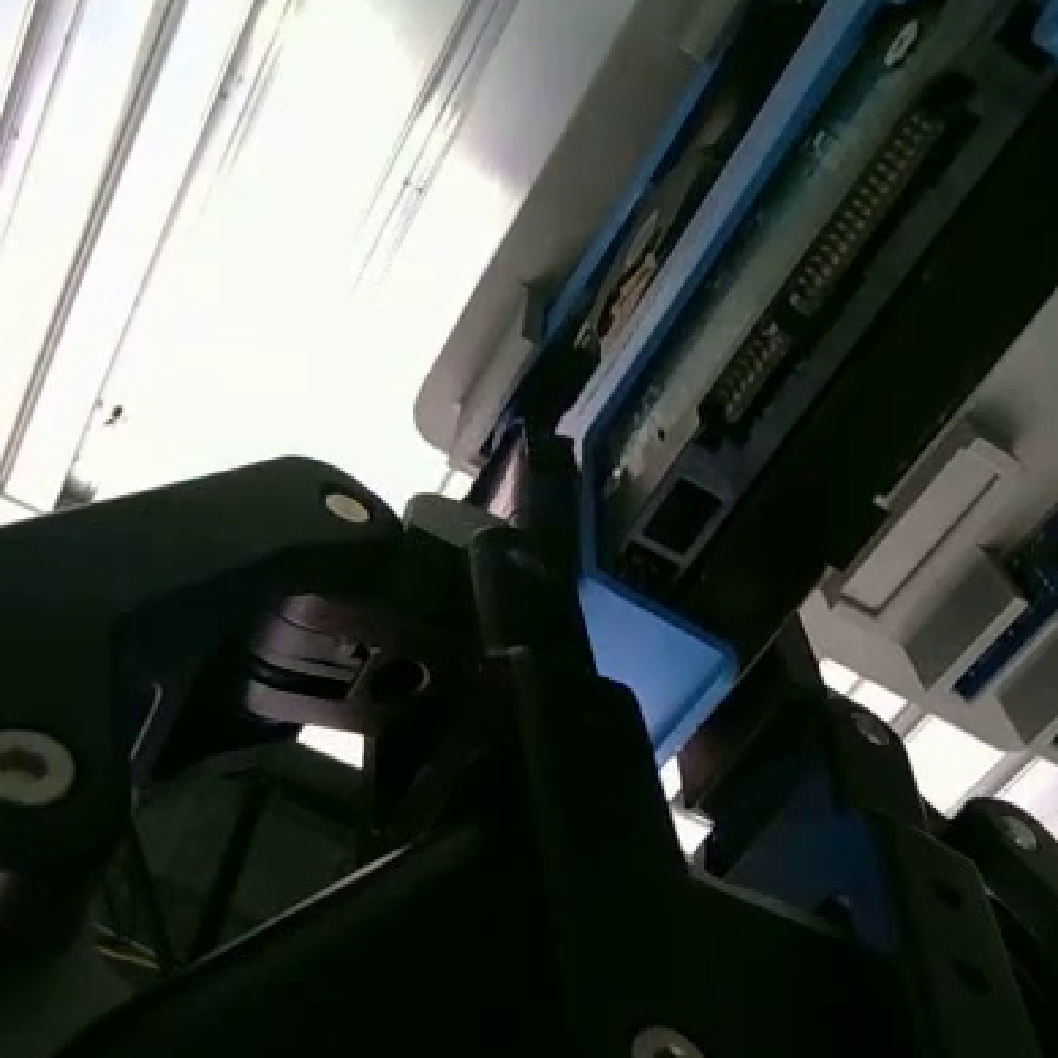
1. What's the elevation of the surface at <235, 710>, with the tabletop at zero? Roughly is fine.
18 cm
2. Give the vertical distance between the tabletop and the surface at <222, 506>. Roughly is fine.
18 cm
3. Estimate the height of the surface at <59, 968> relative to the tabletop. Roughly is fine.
22 cm
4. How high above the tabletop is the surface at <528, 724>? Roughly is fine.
19 cm
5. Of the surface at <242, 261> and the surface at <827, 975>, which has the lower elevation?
the surface at <242, 261>
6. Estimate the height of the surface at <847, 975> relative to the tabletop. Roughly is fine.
20 cm
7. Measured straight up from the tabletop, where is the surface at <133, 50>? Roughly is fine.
0 cm
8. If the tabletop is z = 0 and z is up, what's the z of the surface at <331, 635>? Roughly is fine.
18 cm
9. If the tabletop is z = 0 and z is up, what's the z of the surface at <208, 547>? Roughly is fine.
18 cm
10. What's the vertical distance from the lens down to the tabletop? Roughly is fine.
26 cm
